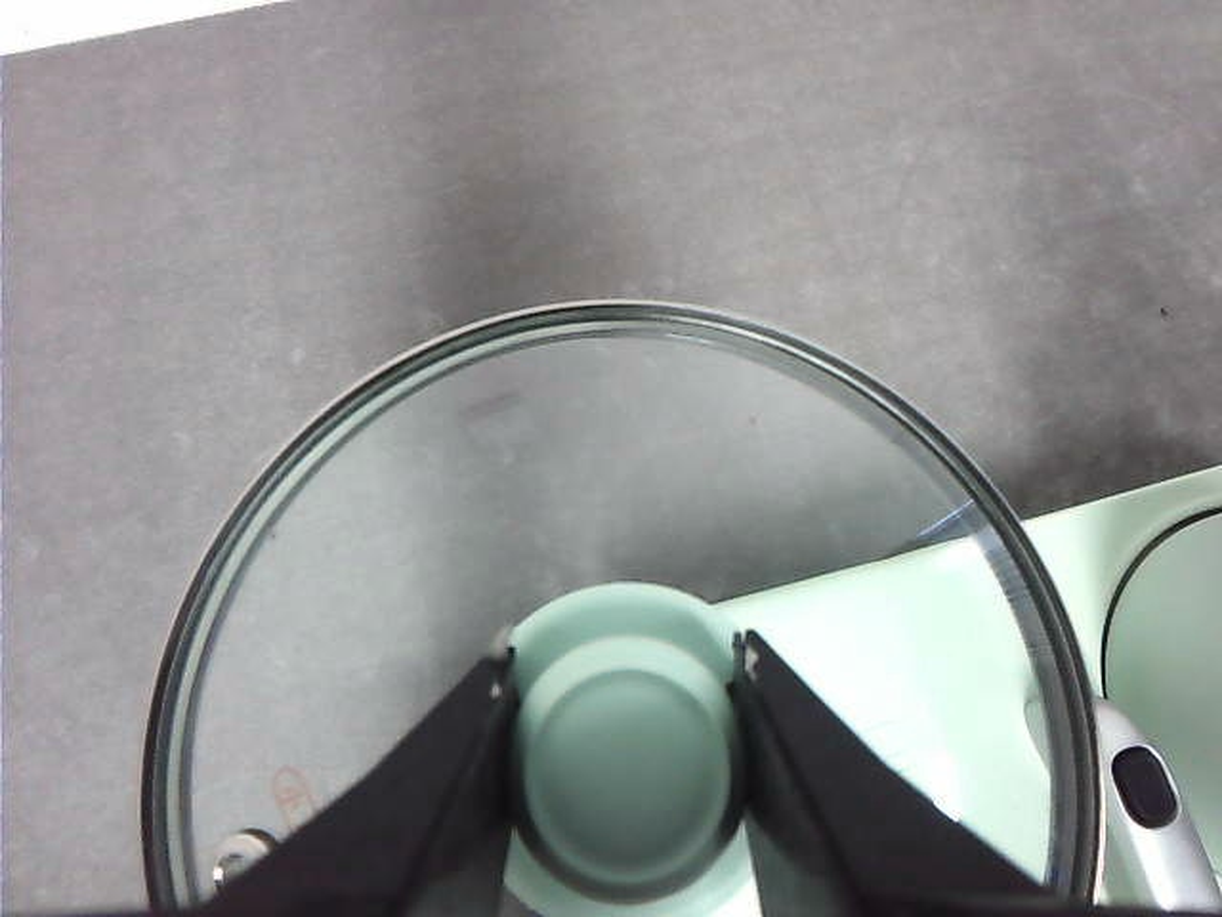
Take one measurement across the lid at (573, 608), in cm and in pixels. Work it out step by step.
Actual span ≈ 15.2 cm
Opposite edges: (184, 608), (1058, 608)
Span in pixels = 1058 - 184 = 874 px
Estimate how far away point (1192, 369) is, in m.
0.442
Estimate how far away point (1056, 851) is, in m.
0.145
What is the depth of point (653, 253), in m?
0.443
